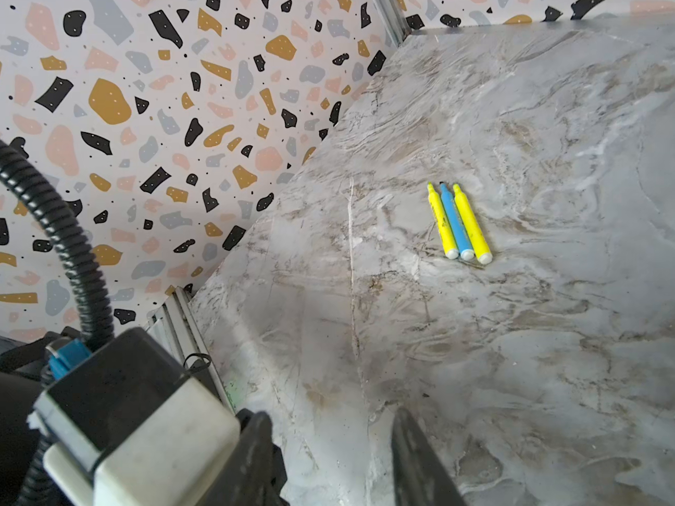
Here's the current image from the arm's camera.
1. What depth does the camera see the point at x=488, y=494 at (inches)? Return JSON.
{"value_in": 11.9}
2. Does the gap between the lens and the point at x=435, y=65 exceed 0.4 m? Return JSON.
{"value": true}
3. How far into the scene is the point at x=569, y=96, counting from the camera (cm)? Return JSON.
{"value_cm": 44.7}
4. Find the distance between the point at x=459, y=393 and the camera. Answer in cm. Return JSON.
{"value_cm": 35.1}
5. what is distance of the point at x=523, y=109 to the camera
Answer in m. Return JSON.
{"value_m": 0.477}
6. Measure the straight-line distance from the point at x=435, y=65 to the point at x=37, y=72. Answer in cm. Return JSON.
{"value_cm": 64.6}
